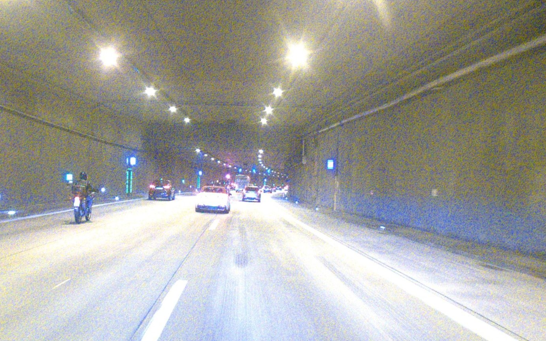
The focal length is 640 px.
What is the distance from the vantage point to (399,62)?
79.4ft

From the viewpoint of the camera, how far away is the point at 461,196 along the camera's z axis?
61.3ft

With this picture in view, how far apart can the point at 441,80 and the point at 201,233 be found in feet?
28.4

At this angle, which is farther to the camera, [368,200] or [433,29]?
[368,200]

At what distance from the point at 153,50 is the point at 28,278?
13754 mm

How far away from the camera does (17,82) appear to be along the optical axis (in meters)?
27.4

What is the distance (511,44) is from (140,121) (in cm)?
4681

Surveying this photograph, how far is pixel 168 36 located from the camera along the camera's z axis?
20073 mm

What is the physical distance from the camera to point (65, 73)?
28.7 meters

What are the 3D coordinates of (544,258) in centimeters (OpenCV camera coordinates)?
(569, 176, 1347)

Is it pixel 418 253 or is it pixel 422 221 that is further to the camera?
pixel 422 221

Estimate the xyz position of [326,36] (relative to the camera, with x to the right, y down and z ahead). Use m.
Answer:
(1.58, -3.75, 18.94)

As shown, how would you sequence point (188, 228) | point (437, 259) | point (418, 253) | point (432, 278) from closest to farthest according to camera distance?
point (432, 278) < point (437, 259) < point (418, 253) < point (188, 228)

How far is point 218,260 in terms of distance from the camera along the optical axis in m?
12.8

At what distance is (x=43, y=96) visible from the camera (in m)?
31.1

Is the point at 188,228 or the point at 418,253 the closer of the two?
the point at 418,253

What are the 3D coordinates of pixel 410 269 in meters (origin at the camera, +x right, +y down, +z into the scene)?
(2.61, 1.79, 12.12)

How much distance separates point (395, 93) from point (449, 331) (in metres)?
21.0

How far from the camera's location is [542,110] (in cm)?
1393

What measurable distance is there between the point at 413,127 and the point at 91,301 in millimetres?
18014

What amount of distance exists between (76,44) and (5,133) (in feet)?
21.6

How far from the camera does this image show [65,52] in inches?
907

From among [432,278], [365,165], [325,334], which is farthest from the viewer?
[365,165]
